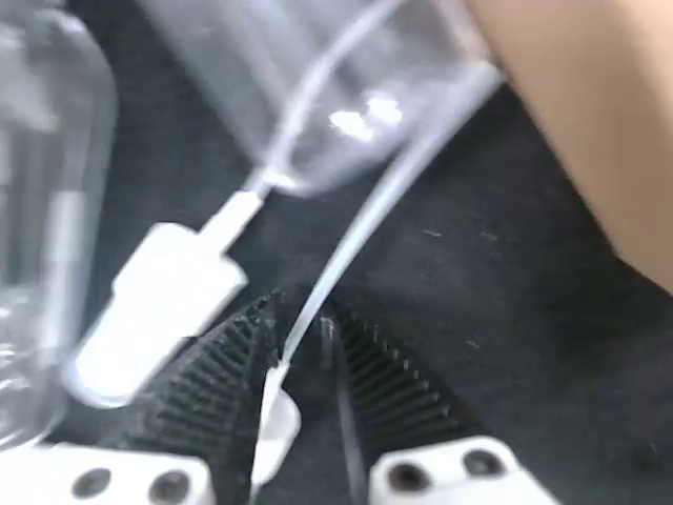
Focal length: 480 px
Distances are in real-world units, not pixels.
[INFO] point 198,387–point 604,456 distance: 12.6 centimetres.
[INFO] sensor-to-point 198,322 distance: 12.6 centimetres.
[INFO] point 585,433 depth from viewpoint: 14.3 centimetres.
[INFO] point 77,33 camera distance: 10.5 centimetres.
